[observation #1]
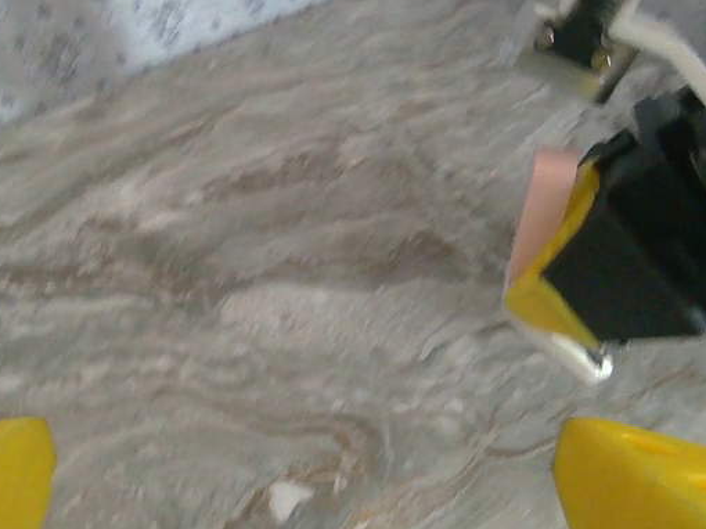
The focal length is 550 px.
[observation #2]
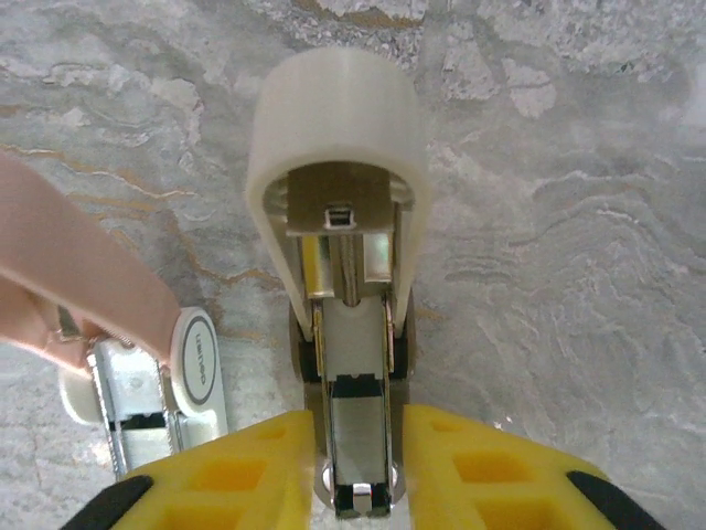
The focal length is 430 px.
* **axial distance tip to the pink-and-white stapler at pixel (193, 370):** 10 millimeters.
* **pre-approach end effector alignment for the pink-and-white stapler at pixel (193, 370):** Left by 38 millimeters and up by 8 millimeters.
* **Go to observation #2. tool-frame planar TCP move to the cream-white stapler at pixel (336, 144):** Left by 3 millimeters and up by 64 millimeters.
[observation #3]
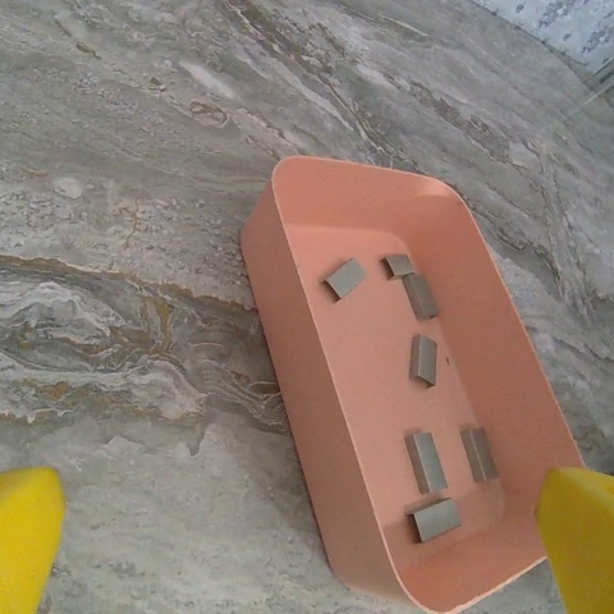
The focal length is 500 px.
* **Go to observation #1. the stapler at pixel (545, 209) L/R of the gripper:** Right.
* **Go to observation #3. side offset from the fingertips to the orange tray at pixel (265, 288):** Left by 14 millimeters.
